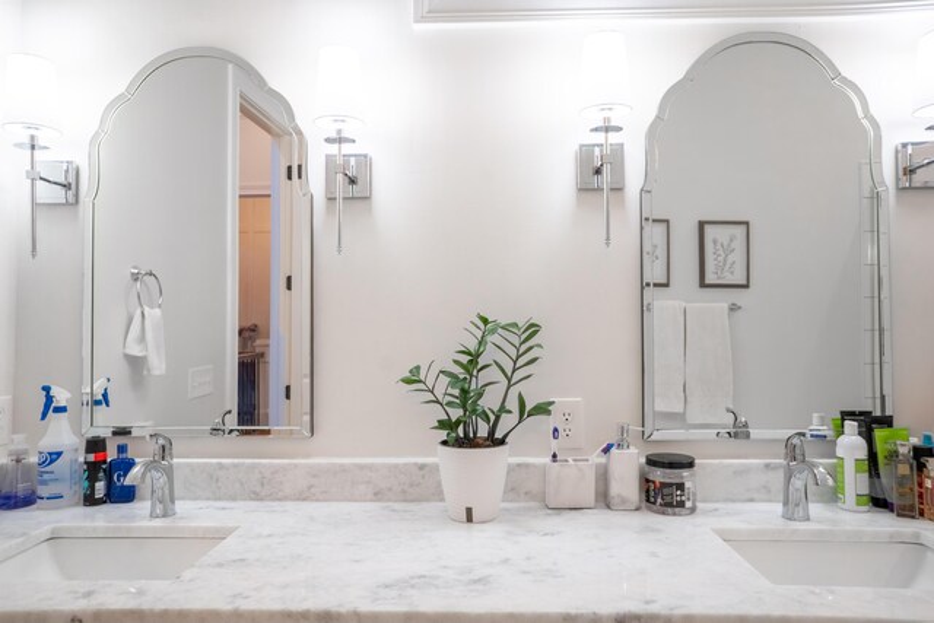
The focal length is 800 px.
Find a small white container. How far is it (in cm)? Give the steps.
Pixel: (623, 474)
Edges: (622, 423), (625, 509)
Apparent size = √((625 - 622)² + (509 - 423)²) = 86 px
True size ≈ 17.7 cm
Depth = focal length × true size / apparent size = 800 × 17.7 / 86 = 164.7 cm
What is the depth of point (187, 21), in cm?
181.1
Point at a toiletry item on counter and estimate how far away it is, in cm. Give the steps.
Pixel: (57, 454)
Edges: (57, 387), (57, 507)
Apparent size = 507 - 387 = 120 px
True size ≈ 25.1 cm
Depth = focal length × true size / apparent size = 800 × 25.1 / 120 = 167.3 cm
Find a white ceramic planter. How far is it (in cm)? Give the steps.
Pixel: (473, 480)
Edges: (472, 523), (473, 448)
Apparent size = √((473 - 472)² + (523 - 448)²) = 75 px
True size ≈ 14.5 cm
Depth = focal length × true size / apparent size = 800 × 14.5 / 75 = 154.7 cm
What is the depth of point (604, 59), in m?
1.663
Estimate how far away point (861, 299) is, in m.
1.738
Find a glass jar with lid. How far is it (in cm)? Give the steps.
Pixel: (670, 483)
Edges: (664, 453), (676, 514)
Apparent size = √((676 - 664)² + (514 - 453)²) = 62 px
True size ≈ 12.6 cm
Depth = focal length × true size / apparent size = 800 × 12.6 / 62 = 162.6 cm
